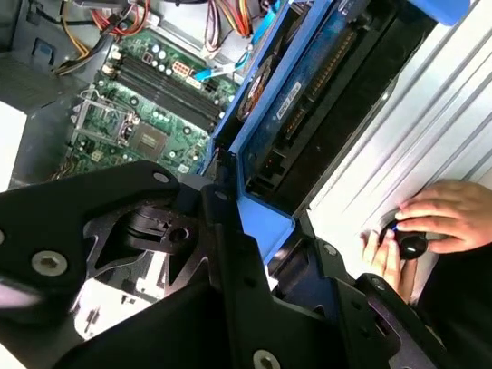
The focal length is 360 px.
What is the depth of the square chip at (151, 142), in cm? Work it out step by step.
Physical size ≈ 4.3 cm
Opposite edges: (133, 133), (163, 148)
Apparent size = sqrt((163 - 133)^2 + (148 - 133)^2) = 34 px
Distance = focal length * physical size / apparent size = 360 * 4.3 / 34 = 45.5 cm
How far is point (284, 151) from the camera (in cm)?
13.2
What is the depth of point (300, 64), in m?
0.132
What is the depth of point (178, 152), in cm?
48.2
